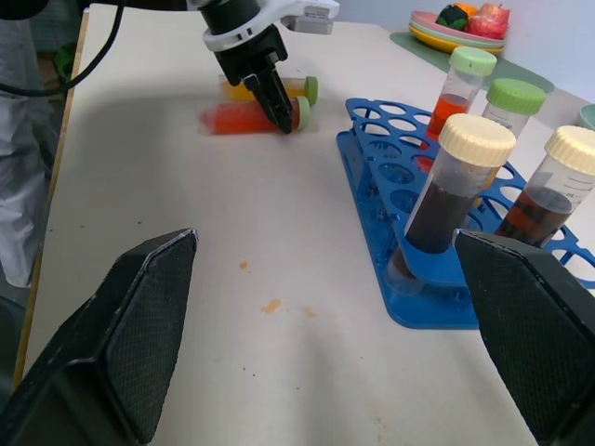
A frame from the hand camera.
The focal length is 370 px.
Find the depth of point column 295, row 391. (Unit: centimeters) A rough figure will do. Maybe 19 cm.
So how much further back is point column 218, row 287 than point column 342, row 380, then, in centimeters? A rough figure will do. Around 3 cm, I think.
Which one's further back, point column 324, row 157 or point column 414, row 252? Farther: point column 324, row 157
Is point column 447, row 107 less than 19 cm from the camera? Answer yes or no. no
distance camera point column 442, row 364
(Unit: centimeters) A rough figure will do. About 21 cm.
